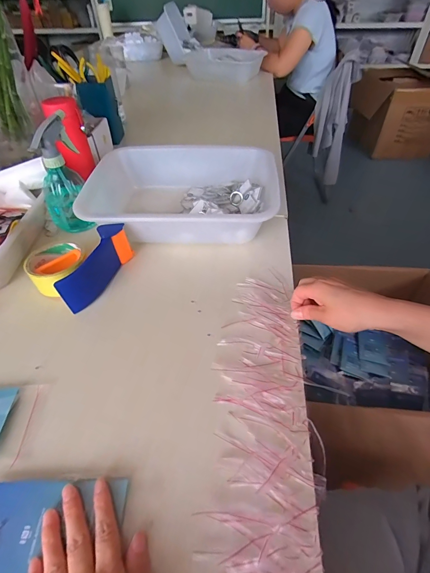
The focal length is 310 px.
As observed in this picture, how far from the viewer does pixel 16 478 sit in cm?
29.9

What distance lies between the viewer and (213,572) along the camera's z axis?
25.1cm

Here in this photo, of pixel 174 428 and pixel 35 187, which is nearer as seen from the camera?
pixel 174 428

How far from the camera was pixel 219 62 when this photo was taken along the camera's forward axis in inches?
52.81

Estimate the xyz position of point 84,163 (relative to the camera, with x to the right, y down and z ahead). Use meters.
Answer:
(-0.285, -0.270, 0.669)

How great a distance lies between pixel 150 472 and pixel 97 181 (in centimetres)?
49.1

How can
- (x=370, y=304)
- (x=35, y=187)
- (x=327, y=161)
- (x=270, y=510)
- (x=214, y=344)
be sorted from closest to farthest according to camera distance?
(x=270, y=510) < (x=370, y=304) < (x=214, y=344) < (x=35, y=187) < (x=327, y=161)

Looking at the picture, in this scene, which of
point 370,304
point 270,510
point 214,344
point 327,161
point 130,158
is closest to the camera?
point 270,510

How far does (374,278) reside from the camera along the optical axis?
101.9cm

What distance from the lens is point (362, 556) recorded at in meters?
0.364

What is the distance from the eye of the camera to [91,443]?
1.071 ft

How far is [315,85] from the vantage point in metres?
1.527

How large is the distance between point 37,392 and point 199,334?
8.11 inches

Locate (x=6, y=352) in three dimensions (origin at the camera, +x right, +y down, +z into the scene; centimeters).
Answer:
(-27.7, 8.7, 40.7)

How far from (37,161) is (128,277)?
0.281 meters

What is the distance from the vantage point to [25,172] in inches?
21.49

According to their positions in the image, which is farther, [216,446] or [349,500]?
[349,500]

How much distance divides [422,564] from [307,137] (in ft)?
5.807

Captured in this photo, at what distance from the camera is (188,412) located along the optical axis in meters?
0.348

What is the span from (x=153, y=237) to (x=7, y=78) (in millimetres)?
384

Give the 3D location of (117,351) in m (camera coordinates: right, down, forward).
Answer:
(-0.129, 0.086, 0.403)

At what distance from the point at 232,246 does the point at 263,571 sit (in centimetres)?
41.4

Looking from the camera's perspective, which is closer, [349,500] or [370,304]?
[370,304]
